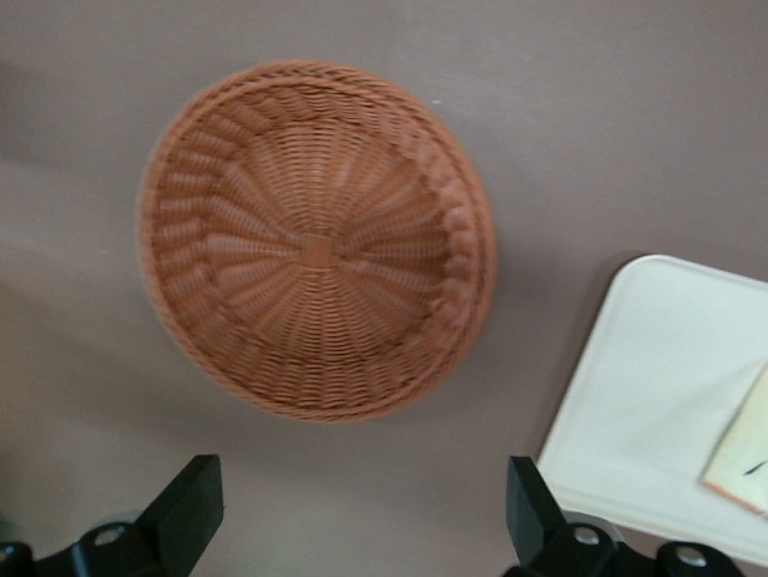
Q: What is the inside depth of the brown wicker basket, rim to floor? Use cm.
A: 5
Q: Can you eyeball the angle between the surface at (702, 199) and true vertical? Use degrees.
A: 90
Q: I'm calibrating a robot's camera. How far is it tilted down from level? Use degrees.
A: 72
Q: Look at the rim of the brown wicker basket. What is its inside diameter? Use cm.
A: 27
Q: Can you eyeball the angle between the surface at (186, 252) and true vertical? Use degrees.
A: 33
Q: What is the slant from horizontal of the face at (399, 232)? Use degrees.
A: 3
